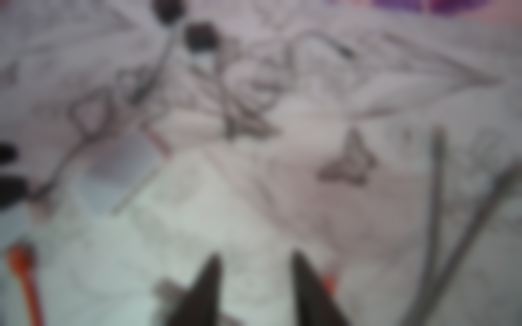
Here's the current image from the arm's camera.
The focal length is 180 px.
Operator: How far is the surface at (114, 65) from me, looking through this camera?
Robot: about 325mm
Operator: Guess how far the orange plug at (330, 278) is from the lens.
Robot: about 200mm
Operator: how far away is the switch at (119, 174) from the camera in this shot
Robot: about 232mm
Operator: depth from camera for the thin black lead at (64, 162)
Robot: about 256mm
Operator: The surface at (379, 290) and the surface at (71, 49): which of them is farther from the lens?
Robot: the surface at (71, 49)
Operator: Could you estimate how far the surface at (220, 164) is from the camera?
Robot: about 252mm
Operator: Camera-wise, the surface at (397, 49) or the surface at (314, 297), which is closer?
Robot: the surface at (314, 297)
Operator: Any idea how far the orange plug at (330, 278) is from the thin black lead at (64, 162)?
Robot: about 371mm
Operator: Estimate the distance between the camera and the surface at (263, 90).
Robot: about 289mm
